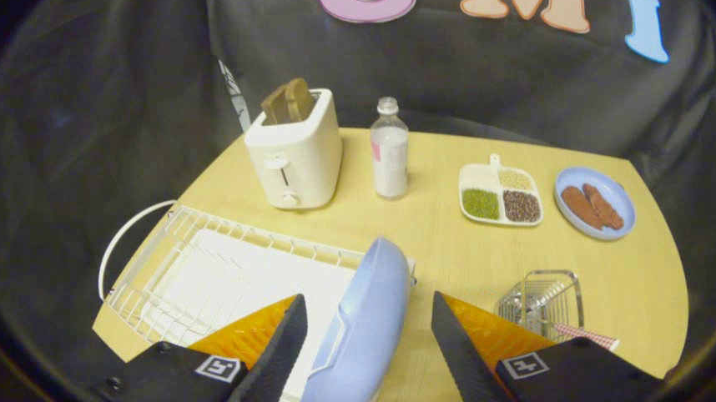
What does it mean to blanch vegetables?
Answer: Boil briefly, then cool in ice water
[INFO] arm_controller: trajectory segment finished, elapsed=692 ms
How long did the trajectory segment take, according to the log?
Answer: The trajectory segment took 692 ms.
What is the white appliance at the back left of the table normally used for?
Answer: Toasting bread
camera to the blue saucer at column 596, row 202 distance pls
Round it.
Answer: 38 cm
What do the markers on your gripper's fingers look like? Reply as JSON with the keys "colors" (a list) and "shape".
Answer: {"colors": ["black", "white"], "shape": "square"}
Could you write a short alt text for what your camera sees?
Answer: A robot gripper reaches over a table set with kitchen items in front of a dark cloth backdrop.
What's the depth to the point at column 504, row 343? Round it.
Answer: 8 cm
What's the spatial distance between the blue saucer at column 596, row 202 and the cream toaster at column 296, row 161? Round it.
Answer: 56 cm
